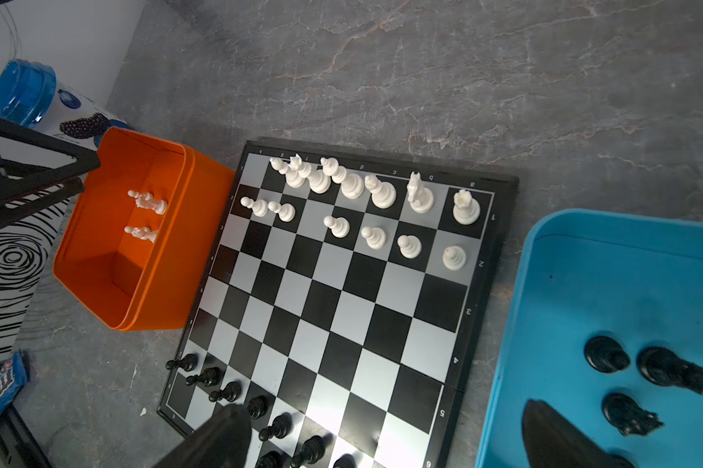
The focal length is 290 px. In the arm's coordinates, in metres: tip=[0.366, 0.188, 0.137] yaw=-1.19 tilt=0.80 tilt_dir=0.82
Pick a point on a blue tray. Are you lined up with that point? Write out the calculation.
Blue tray: pixel (647, 287)
Going straight down, the gripper lands at: (446, 370)
Gap right in the picture ≈ 0.119 m
Gap up in the picture ≈ 0.047 m
Picture right, in the arm's axes = (cos(yaw), sin(yaw)) = (cos(-1.19), sin(-1.19)) = (0.372, -0.928)
Picture up, in the arm's axes = (-sin(yaw), cos(yaw)) = (0.928, 0.372)
Move = gap right × picture right + gap up × picture up = 0.119 × (0.372, -0.928) + 0.047 × (0.928, 0.372) = (0.088, -0.093) m
Target = tip + move = (0.366, 0.188) + (0.088, -0.093) = (0.454, 0.095) m
Distance to move = √(0.088² + (-0.093)²) = 0.128 m
Lined up (within 0.02 m)? 0.128 ≥ 0.02, so no
